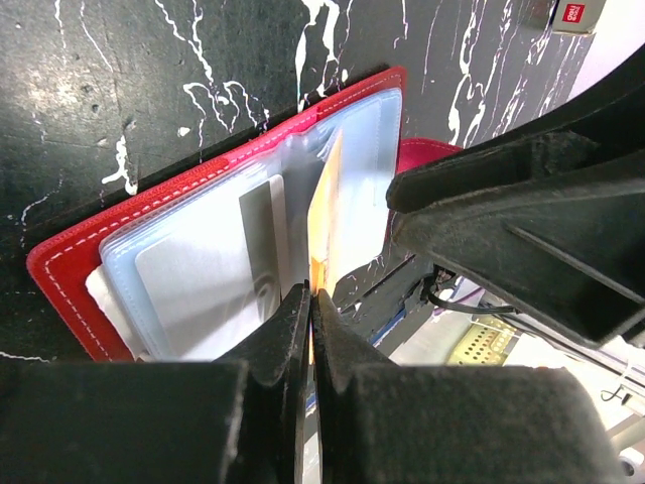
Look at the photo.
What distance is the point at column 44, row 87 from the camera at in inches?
3.1
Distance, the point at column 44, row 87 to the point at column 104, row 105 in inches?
0.5
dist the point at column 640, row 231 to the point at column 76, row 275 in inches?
6.5
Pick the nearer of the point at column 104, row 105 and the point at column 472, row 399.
point at column 472, row 399
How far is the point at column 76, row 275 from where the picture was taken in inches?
3.8
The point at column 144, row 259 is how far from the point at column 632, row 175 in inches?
5.3
